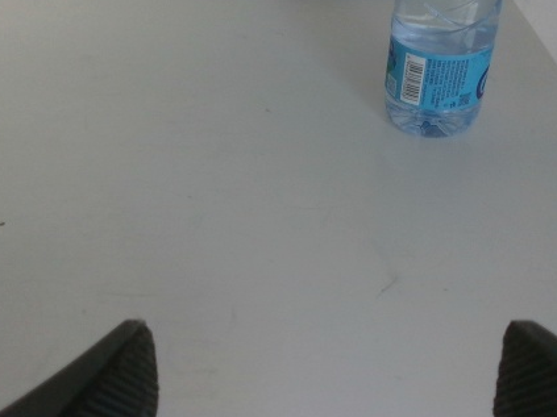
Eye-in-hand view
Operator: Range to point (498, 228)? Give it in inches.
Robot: 13 inches.
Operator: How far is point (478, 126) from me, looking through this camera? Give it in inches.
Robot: 16 inches.
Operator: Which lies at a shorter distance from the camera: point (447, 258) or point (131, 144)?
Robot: Point (447, 258).
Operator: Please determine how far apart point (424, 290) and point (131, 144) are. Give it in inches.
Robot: 8 inches.
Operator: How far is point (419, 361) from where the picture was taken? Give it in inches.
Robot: 10 inches.
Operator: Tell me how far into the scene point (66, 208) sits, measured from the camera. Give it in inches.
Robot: 14 inches.
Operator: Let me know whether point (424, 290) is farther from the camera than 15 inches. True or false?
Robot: False.
